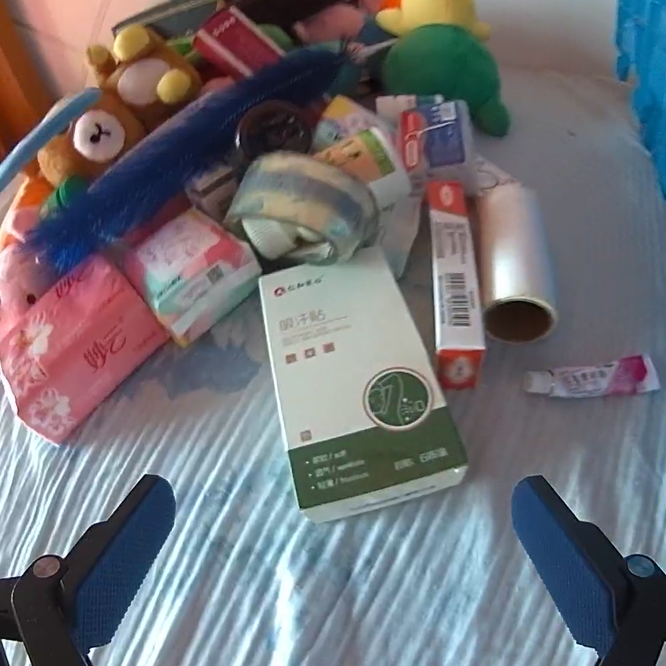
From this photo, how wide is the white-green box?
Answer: 7.4 centimetres
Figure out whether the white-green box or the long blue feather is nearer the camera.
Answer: The white-green box
